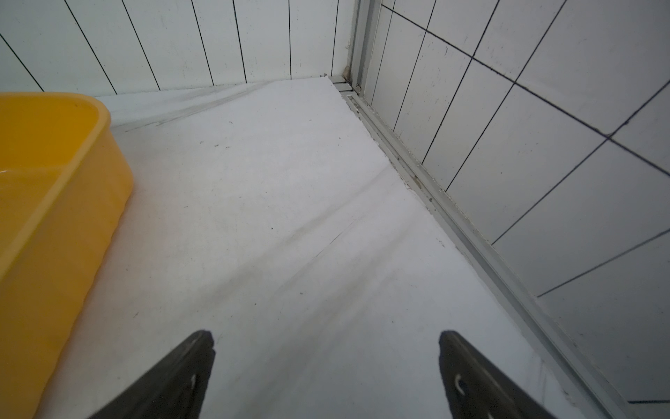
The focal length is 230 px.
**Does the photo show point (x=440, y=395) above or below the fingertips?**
below

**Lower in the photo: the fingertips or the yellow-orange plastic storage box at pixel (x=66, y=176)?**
the fingertips

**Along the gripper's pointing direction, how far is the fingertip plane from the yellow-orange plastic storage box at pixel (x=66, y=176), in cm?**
6.5

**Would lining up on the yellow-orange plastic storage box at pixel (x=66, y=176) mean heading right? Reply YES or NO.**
NO

